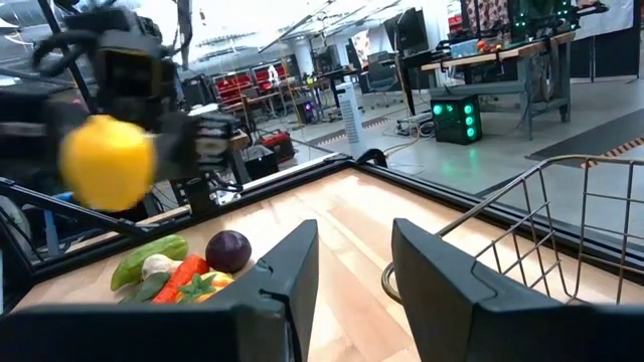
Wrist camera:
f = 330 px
How much distance lies between the spot at 31,285 and the spot at 302,20, point to point?
(A) 1141.5cm (B) 537.7cm (C) 253.3cm (D) 119.3cm
(B) 537.7cm
Guess how far the spot at 392,178 is from the lens.
(A) 110.6cm (B) 39.0cm (C) 65.7cm (D) 23.1cm
(C) 65.7cm
Please give distance of the spot at 453,74 from the spot at 639,52.
(A) 238.5cm (B) 102.3cm (C) 156.2cm (D) 364.2cm
(A) 238.5cm
How far into the scene is the spot at 302,20, counting from the camera?
(A) 241.3cm (B) 2453.7cm (C) 522.7cm (D) 1132.5cm
(C) 522.7cm
Tell me if the spot at 427,290 is nearer to the camera than 3.6cm.
(A) No (B) Yes
(A) No
I want to know how far the spot at 31,285 is from the camera.
(A) 40.3cm (B) 103.2cm (C) 64.5cm (D) 165.1cm
(C) 64.5cm
What's the camera depth reading for the spot at 275,221?
(A) 63.2cm (B) 24.1cm (C) 102.4cm (D) 39.1cm
(A) 63.2cm
What's the camera's distance to the spot at 453,74?
(A) 290.1cm (B) 411.4cm
(B) 411.4cm
